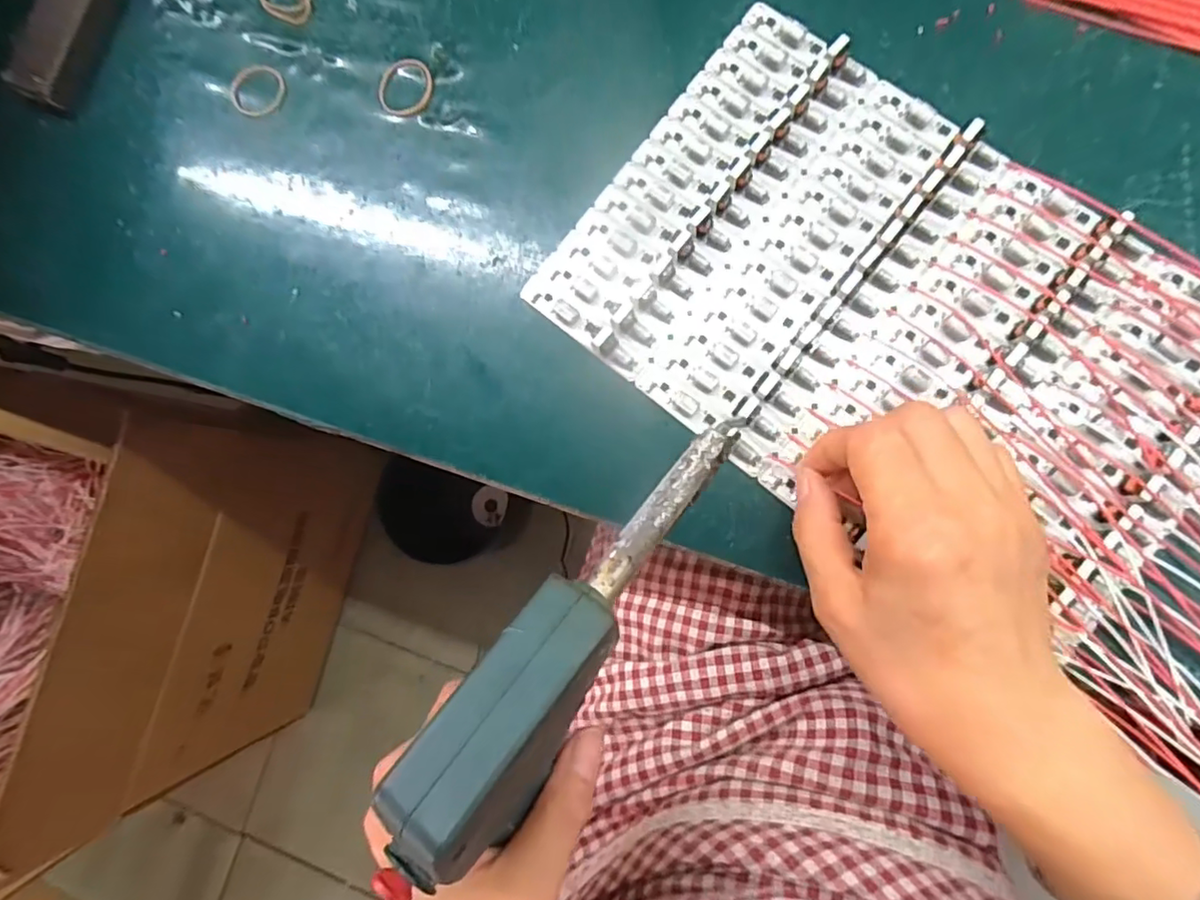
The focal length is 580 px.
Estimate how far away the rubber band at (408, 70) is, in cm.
31.5
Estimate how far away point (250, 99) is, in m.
0.33
